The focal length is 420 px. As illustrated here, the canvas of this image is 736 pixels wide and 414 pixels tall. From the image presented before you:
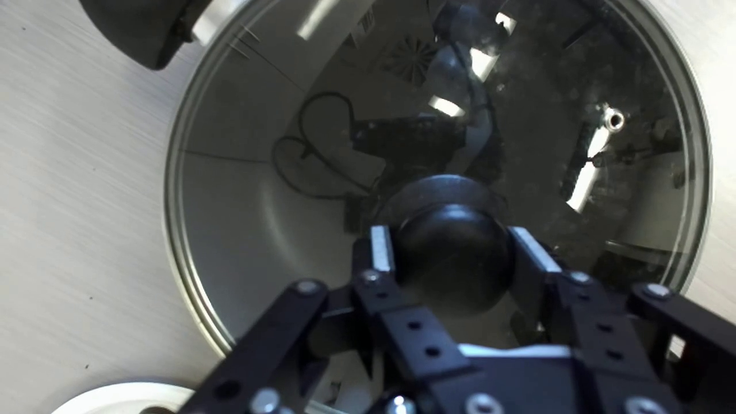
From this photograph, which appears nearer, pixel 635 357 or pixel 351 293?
pixel 635 357

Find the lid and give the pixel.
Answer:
[247, 229]

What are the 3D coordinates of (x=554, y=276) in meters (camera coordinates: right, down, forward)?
(0.056, 0.021, 0.130)

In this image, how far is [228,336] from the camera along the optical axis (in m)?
0.209

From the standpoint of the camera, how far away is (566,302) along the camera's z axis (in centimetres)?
11.2

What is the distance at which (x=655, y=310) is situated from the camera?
113 mm

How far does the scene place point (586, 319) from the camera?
0.101m

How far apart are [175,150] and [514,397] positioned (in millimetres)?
168

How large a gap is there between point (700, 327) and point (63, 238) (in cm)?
38.1

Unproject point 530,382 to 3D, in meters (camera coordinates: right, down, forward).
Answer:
(0.034, 0.037, 0.090)

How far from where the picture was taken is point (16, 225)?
31.8 centimetres

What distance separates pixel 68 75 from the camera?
28.7 cm

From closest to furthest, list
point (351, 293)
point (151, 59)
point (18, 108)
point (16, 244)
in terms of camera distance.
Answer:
point (351, 293) < point (151, 59) < point (18, 108) < point (16, 244)

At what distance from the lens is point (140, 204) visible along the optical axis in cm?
31.1

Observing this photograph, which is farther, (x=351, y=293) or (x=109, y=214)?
(x=109, y=214)

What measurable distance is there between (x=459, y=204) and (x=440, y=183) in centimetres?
1.5

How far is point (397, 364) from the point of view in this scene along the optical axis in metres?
0.091

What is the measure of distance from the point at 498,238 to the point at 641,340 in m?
0.052
